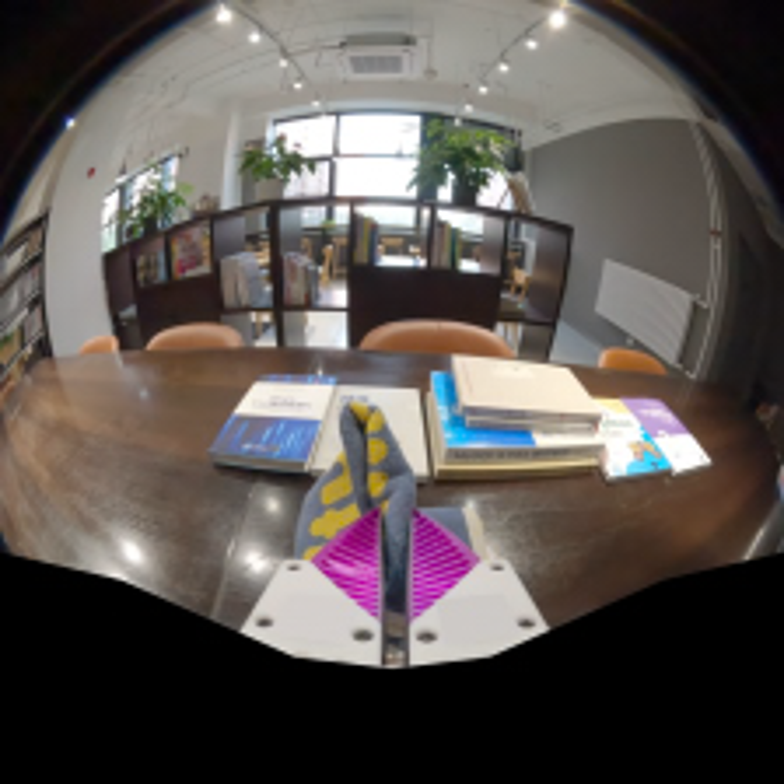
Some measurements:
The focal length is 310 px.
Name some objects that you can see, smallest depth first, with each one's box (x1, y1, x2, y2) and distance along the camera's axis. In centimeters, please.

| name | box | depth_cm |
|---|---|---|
| beige book | [427, 392, 598, 480] | 37.9 |
| blue white book | [430, 371, 606, 462] | 38.6 |
| blue white book | [210, 378, 336, 472] | 42.0 |
| white book | [452, 354, 602, 427] | 43.3 |
| white book | [312, 385, 430, 480] | 48.7 |
| orange chair | [147, 322, 245, 350] | 76.7 |
| orange chair | [360, 318, 514, 357] | 79.1 |
| orange chair | [598, 346, 668, 374] | 79.6 |
| green potted plant | [410, 119, 511, 206] | 110.8 |
| green potted plant | [238, 133, 315, 200] | 127.3 |
| dark wooden bookshelf | [105, 196, 574, 360] | 140.4 |

